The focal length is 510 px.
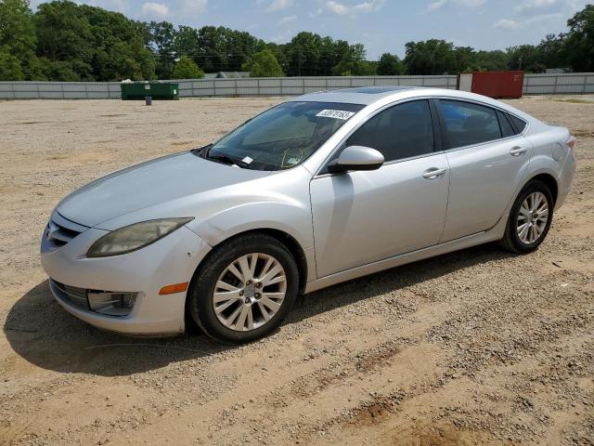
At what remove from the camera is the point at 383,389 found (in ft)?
9.53

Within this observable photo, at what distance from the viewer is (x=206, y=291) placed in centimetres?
310

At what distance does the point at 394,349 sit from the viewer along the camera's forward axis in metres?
3.32

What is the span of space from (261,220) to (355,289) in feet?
4.45

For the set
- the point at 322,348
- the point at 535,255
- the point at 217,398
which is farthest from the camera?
the point at 535,255

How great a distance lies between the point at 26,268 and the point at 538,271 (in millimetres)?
4644

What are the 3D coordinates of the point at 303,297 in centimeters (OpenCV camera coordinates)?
(5, 60, 407)

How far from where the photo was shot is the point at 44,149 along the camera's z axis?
12039mm

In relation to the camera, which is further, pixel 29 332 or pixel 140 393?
pixel 29 332

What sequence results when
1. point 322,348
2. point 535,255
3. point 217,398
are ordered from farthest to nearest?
1. point 535,255
2. point 322,348
3. point 217,398

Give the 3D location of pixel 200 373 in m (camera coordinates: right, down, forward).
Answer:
(-0.58, 0.90, 3.06)

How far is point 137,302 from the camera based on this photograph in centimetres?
300

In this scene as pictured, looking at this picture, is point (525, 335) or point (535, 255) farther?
point (535, 255)

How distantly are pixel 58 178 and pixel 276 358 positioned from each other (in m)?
6.76

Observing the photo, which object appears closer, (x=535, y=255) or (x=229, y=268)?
(x=229, y=268)

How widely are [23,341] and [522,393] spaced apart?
3156 millimetres

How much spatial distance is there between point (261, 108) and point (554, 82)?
25371 mm

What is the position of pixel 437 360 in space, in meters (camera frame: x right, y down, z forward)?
(0.88, 0.86, 3.18)

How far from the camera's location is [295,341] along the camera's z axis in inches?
135

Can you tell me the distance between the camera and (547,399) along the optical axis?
110 inches

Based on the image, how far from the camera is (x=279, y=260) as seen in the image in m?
3.35

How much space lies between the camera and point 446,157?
413 centimetres

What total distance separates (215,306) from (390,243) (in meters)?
1.46
